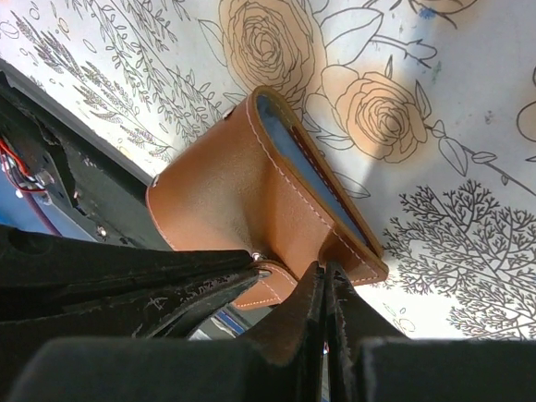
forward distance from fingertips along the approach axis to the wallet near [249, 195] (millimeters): 16
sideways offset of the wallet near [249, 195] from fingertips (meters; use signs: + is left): 0.027
